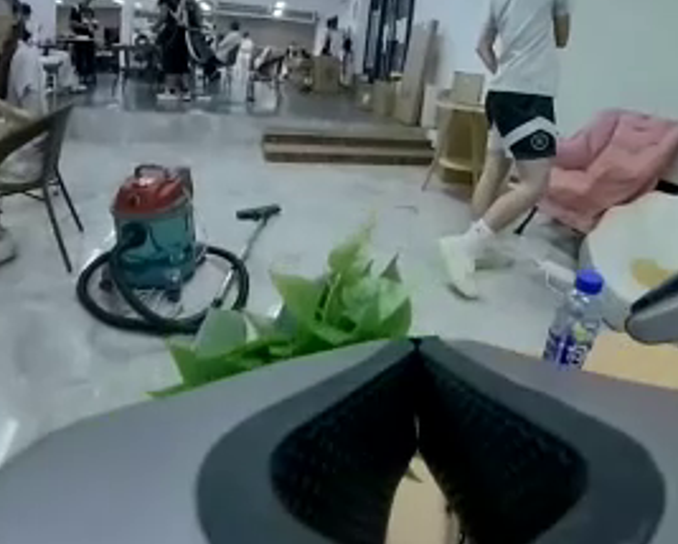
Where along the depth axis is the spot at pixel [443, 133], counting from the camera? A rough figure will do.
The spot at pixel [443, 133] is at a depth of 2.73 m.
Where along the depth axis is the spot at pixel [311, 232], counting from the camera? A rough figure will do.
The spot at pixel [311, 232] is at a depth of 2.14 m.
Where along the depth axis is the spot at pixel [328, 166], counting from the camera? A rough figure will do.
The spot at pixel [328, 166] is at a depth of 3.33 m.
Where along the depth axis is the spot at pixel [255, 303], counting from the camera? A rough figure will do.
The spot at pixel [255, 303] is at a depth of 1.57 m.
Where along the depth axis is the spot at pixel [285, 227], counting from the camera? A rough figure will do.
The spot at pixel [285, 227] is at a depth of 2.18 m.
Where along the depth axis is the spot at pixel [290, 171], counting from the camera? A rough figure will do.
The spot at pixel [290, 171] is at a depth of 3.13 m.
